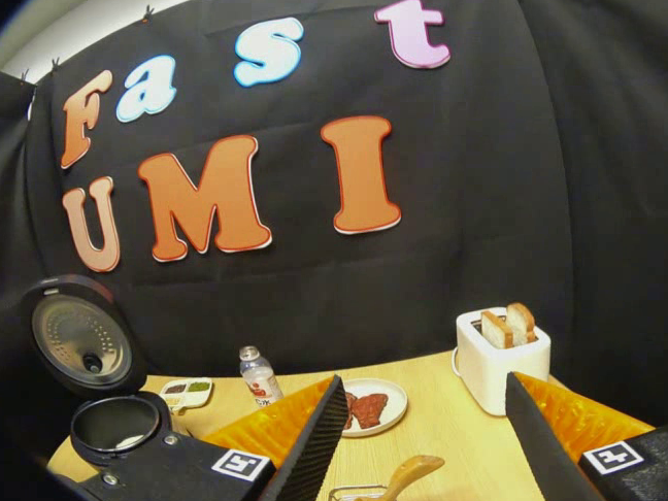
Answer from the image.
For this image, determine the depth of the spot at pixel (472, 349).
488 mm, roughly.

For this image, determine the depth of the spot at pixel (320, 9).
690 mm, roughly.

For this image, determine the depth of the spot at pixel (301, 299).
828 mm, roughly.

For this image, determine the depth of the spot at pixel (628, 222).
517 mm, roughly.

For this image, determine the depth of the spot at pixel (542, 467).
71 mm, roughly.

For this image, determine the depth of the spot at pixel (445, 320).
812 mm, roughly.

